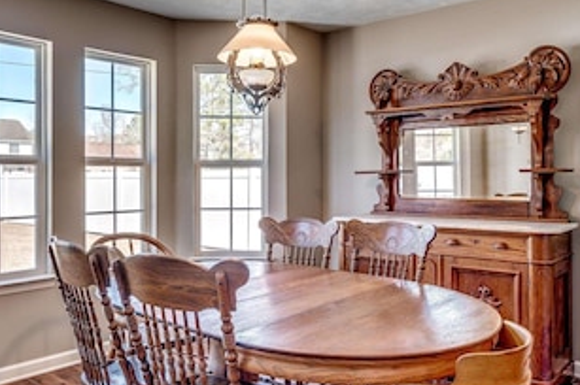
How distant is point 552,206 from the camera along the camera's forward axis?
12.3 ft

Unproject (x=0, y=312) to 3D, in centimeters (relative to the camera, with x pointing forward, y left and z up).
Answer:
(345, 181, -75)

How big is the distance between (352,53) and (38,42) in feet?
8.30

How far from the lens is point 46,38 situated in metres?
3.61

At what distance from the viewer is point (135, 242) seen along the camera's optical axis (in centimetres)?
421

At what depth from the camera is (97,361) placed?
216cm

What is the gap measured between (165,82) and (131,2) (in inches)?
25.6

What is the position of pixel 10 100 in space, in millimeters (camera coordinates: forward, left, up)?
(3487, 1790, 585)

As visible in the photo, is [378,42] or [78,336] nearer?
[78,336]

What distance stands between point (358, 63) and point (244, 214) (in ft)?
5.26

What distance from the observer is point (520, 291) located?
3.36 m

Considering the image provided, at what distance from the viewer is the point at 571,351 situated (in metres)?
3.73

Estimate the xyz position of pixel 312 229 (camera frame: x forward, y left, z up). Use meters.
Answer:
(3.24, -0.12, -0.21)

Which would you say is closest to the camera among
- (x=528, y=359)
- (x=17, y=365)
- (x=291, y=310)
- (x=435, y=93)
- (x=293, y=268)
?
(x=528, y=359)

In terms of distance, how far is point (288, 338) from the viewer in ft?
5.76

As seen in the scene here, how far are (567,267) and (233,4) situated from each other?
9.41ft

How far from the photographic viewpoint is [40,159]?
3.62m

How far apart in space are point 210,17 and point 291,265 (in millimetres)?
2306

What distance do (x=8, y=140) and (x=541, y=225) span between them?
333cm

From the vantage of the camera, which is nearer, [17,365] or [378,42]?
[17,365]

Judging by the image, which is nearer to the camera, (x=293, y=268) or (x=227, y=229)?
(x=293, y=268)

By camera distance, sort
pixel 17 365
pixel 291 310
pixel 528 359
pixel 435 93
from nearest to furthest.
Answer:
pixel 528 359
pixel 291 310
pixel 17 365
pixel 435 93

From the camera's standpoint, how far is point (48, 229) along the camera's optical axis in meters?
3.64
